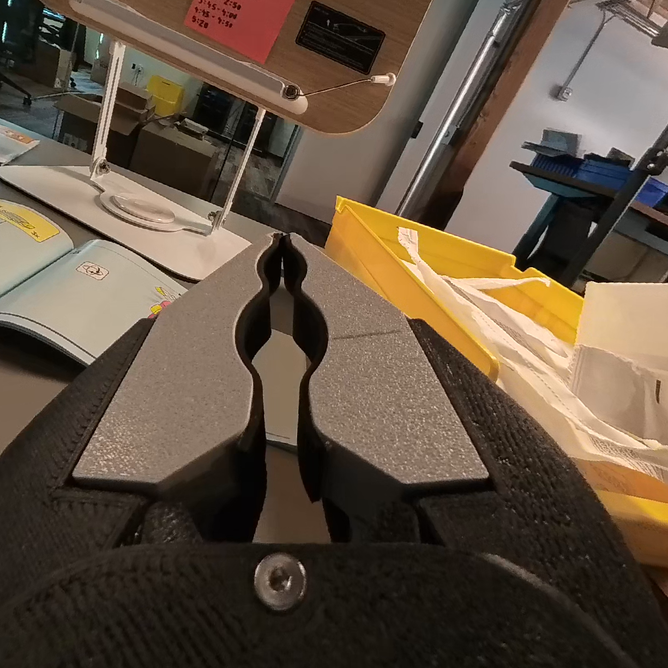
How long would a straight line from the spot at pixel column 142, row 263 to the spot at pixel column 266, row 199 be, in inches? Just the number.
156.2
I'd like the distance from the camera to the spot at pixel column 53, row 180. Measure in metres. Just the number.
0.377
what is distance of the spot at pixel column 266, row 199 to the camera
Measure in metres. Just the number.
4.021
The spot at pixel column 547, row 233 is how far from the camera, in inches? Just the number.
102.9
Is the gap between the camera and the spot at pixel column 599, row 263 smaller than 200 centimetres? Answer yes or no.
No
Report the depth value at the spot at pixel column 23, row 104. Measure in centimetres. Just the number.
310.8
